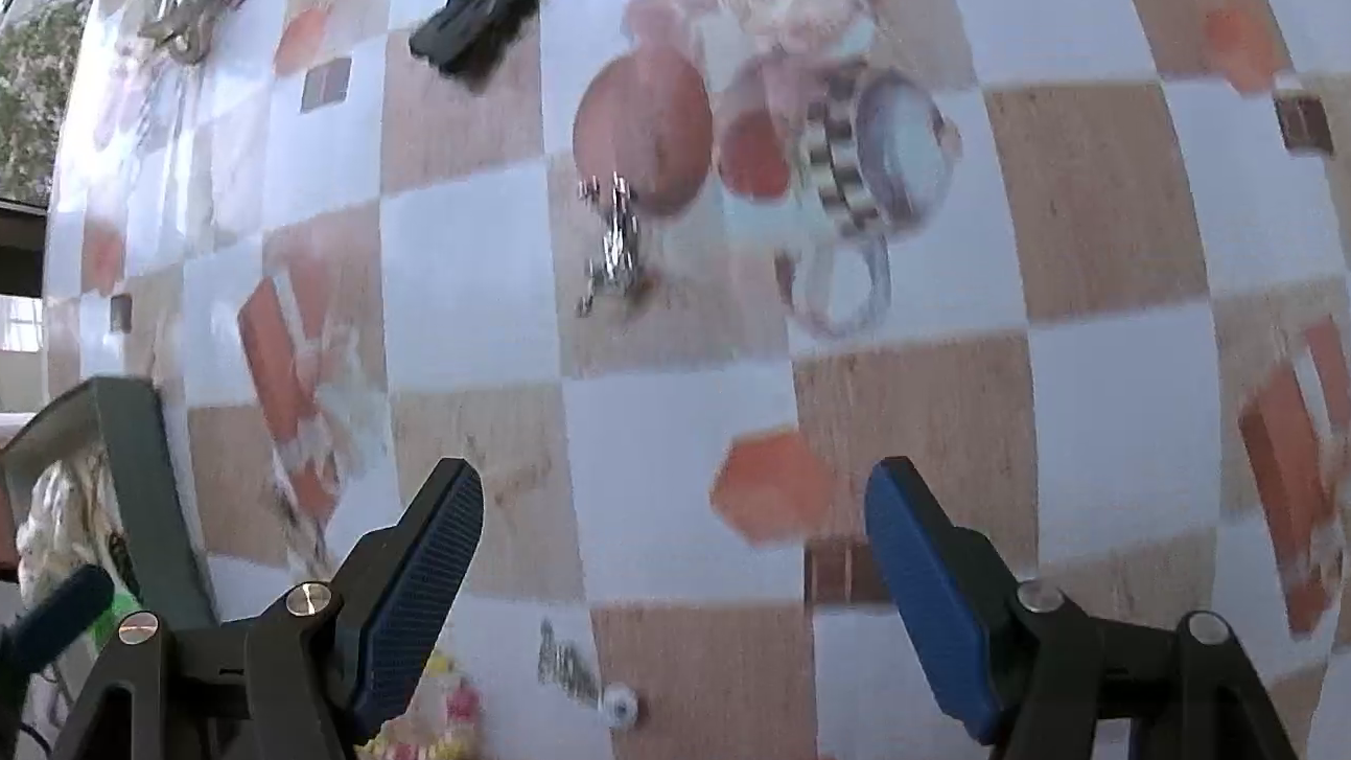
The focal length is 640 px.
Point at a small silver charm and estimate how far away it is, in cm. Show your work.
Position in the image: (615, 272)
Edges: (610, 293), (612, 177)
Apparent size = sqrt((612 - 610)^2 + (293 - 177)^2) = 116 px
Real size: about 3.3 cm
Distance from the camera = focal length * real size / apparent size = 640 * 3.3 / 116 = 18.2 cm
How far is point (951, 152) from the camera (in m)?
0.16
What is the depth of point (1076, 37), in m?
0.15
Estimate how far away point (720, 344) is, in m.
0.17
